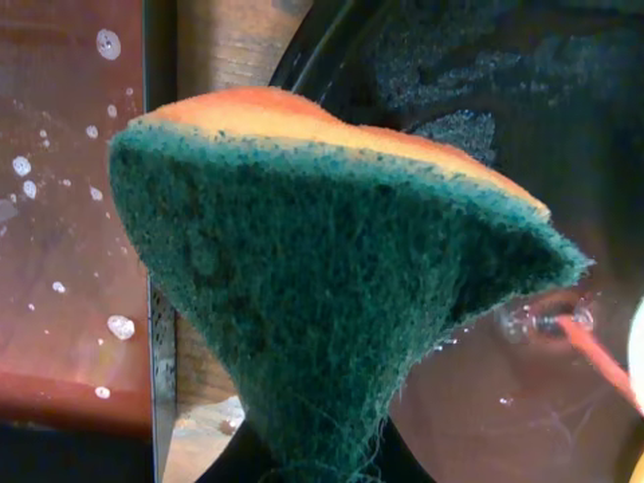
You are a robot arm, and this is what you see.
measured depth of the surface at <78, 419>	21.4 centimeters.
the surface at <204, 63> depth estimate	15.1 centimeters.
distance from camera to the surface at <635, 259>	16.9 centimeters.
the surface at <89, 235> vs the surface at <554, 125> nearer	The surface at <554, 125>.
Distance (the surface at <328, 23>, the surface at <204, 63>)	4.5 centimeters.
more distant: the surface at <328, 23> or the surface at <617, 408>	The surface at <617, 408>.
